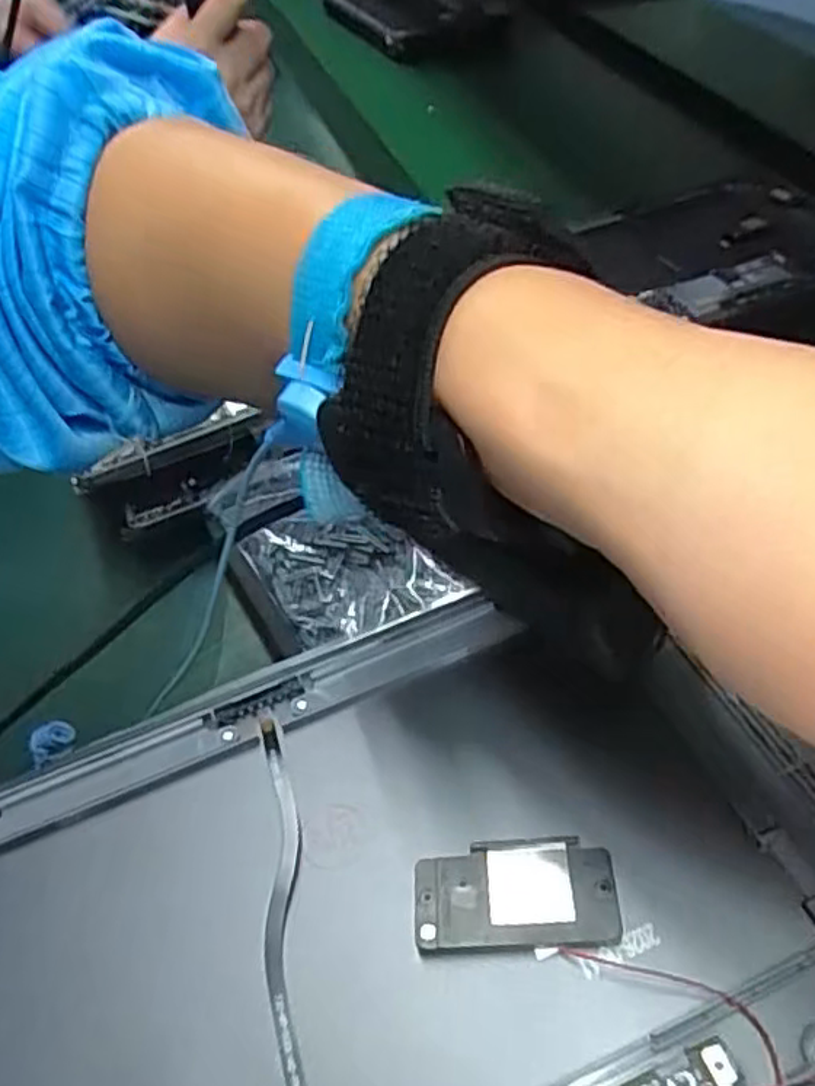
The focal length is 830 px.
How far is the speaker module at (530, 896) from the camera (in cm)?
16.7
